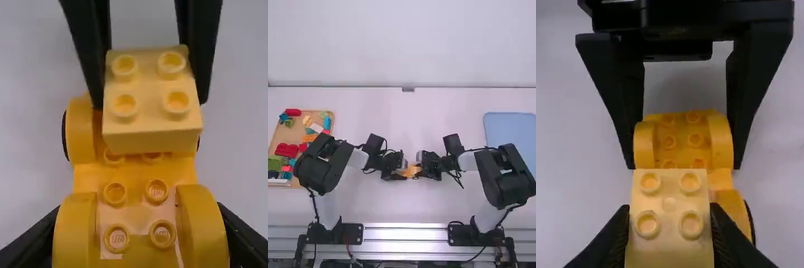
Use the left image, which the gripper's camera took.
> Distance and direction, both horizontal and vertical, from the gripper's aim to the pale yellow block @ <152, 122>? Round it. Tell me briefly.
0 inches to the right and 2 inches up.
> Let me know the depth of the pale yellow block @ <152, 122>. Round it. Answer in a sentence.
That's 3 inches.
